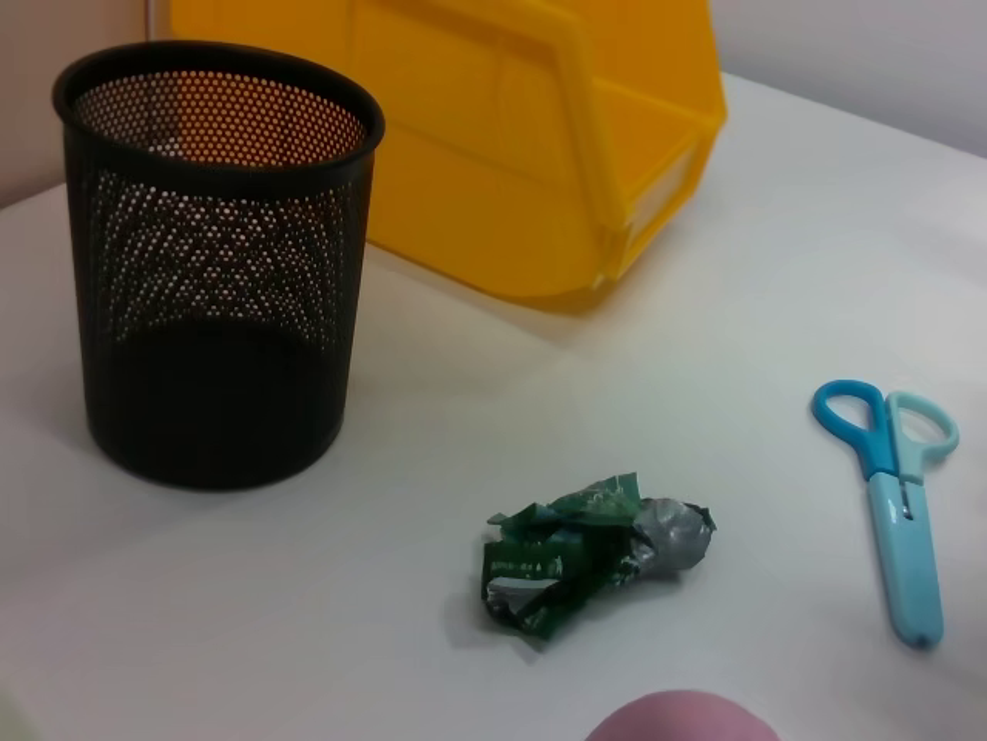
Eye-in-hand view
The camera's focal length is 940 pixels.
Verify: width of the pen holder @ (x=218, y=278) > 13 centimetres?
no
